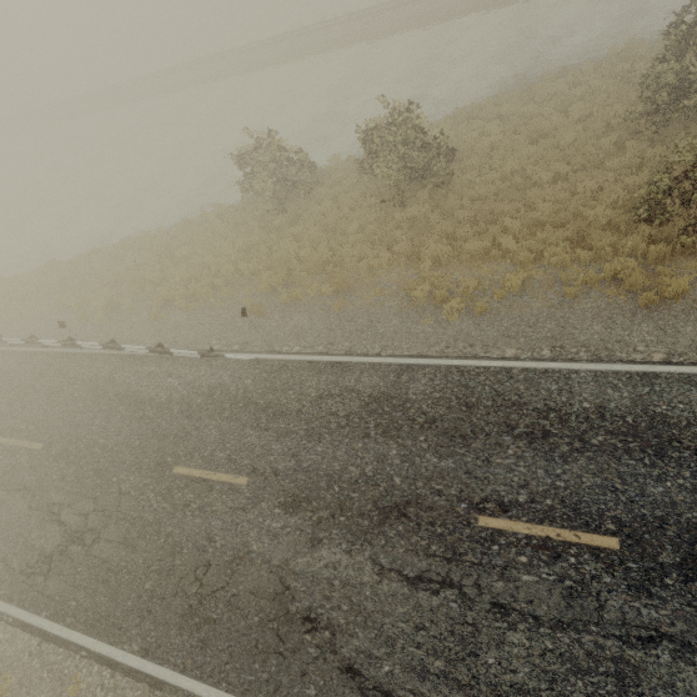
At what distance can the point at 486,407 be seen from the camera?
8.74 meters

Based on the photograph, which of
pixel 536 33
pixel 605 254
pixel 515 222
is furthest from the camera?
pixel 536 33

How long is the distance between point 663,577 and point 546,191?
10938 millimetres

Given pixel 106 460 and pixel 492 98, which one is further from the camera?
pixel 492 98

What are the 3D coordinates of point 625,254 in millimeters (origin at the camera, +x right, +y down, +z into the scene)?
(7224, -2465, 10246)

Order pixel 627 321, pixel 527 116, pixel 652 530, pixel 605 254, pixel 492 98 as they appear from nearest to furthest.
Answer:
pixel 652 530, pixel 627 321, pixel 605 254, pixel 527 116, pixel 492 98

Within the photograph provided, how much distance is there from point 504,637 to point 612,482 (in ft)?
10.6

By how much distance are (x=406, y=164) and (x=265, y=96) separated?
21.1 metres

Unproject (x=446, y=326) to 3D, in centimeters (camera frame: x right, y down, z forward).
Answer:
(265, -59, 1071)

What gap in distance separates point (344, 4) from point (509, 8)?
2165 cm

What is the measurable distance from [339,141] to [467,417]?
17161mm

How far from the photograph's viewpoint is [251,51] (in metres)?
33.8

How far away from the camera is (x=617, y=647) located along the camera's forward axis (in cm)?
585

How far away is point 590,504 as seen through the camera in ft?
23.0

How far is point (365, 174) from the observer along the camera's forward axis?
1436 cm

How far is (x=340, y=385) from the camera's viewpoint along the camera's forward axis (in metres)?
10.3

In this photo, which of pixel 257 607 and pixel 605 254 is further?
pixel 605 254

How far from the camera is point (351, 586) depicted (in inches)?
292

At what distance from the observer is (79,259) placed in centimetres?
1941

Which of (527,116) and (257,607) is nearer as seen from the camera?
(257,607)
